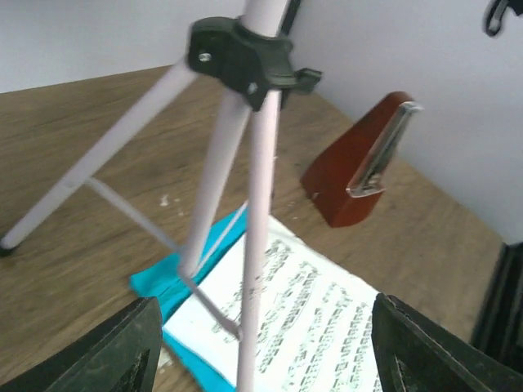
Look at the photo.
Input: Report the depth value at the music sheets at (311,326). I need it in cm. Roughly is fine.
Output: That's 37 cm.
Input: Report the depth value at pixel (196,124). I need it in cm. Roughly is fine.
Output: That's 55 cm.
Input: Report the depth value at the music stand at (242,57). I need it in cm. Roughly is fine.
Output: That's 15 cm.
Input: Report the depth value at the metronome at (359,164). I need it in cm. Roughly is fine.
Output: That's 44 cm.
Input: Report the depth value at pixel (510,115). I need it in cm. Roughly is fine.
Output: That's 58 cm.
